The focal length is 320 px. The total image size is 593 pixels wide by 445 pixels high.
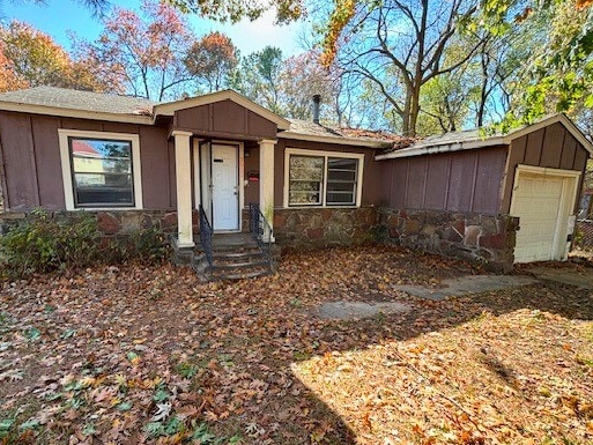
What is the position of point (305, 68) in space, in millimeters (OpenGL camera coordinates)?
(499, 9263, -19864)

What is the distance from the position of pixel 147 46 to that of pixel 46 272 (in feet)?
64.3

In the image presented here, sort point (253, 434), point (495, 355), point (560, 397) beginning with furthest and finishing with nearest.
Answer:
point (495, 355)
point (560, 397)
point (253, 434)

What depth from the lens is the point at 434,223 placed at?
27.0 ft

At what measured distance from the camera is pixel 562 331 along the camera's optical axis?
406cm

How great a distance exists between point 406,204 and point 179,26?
1999 cm

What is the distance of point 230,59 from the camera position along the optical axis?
2217 cm

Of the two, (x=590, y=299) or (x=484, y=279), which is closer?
(x=590, y=299)

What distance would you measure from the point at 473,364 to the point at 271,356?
2019 millimetres

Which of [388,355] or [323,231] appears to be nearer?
[388,355]

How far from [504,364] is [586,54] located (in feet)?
11.9

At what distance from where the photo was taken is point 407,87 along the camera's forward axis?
626 inches

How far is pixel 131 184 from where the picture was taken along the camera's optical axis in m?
6.89

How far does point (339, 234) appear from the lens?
9.23 meters

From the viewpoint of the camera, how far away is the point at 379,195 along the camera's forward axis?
989 cm

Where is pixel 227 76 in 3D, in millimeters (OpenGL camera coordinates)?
(-4921, 10112, -22603)

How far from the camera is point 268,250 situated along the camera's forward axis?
21.5 feet

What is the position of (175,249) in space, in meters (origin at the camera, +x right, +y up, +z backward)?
(-2.56, -0.57, -6.50)

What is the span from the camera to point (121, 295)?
15.9ft

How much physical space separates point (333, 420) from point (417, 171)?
297 inches

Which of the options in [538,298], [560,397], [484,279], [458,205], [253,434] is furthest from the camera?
[458,205]

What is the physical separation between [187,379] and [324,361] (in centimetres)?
133

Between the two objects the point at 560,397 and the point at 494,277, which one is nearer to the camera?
the point at 560,397
